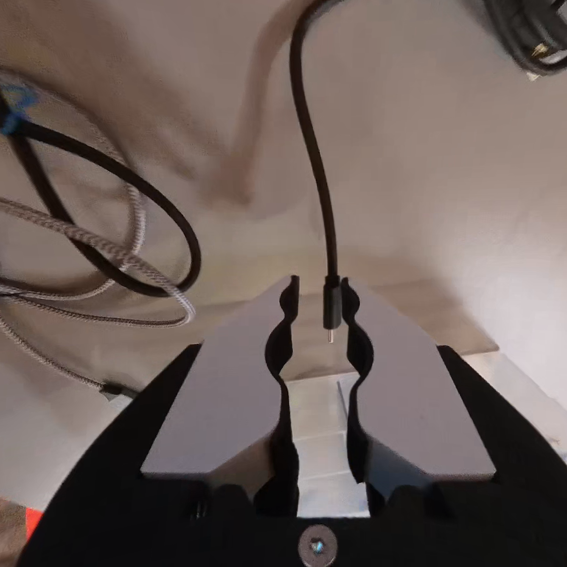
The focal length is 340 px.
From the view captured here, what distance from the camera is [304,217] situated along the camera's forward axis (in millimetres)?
182

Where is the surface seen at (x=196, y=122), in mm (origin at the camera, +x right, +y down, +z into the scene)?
(-35, -67, 156)

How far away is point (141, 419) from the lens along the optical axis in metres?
0.08

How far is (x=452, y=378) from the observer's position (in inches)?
3.09

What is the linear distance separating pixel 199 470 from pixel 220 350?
3.5cm

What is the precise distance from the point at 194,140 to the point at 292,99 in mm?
46

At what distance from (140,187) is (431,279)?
16.6cm

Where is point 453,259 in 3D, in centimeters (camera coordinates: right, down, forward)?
(10.5, -1.4, 20.0)

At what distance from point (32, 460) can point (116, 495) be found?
11.44 inches

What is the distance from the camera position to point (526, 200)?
181mm

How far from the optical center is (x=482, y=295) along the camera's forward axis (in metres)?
0.22

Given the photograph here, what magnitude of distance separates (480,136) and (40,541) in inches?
8.07

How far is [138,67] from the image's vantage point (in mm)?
145

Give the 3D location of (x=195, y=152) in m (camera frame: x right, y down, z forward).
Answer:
(-0.037, -0.057, 0.163)

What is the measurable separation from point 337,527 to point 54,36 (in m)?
0.18

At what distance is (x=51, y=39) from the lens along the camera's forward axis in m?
0.14

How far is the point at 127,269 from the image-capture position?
0.633 feet

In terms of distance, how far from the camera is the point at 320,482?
177 mm
